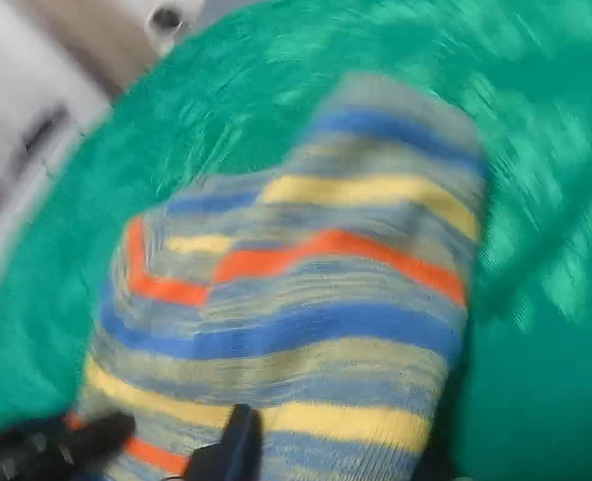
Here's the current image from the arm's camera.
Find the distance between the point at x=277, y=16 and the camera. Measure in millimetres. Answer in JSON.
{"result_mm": 563}
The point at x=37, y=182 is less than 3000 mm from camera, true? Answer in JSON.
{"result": true}
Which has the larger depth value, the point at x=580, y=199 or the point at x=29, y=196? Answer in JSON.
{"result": "point at x=29, y=196"}
